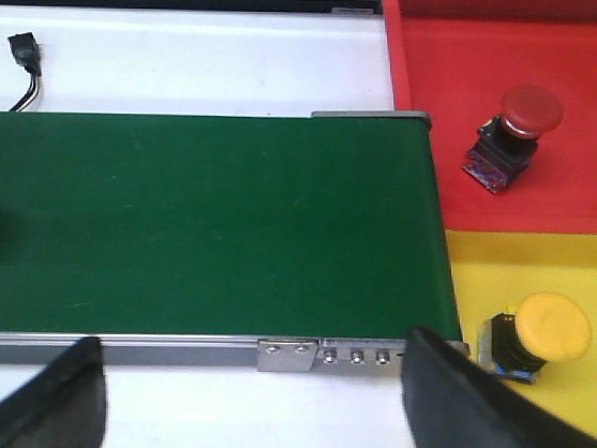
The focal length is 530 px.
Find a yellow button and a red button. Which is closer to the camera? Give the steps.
Yellow button: pixel (552, 328), depth ≈ 27.6 cm
Red button: pixel (531, 108), depth ≈ 34.3 cm
Depths: 27.6 < 34.3
Closer to the camera: yellow button
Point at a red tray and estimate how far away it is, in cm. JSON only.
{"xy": [466, 42], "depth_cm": 47.1}
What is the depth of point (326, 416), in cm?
33.0
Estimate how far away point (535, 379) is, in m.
0.320
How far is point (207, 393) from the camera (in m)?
0.337
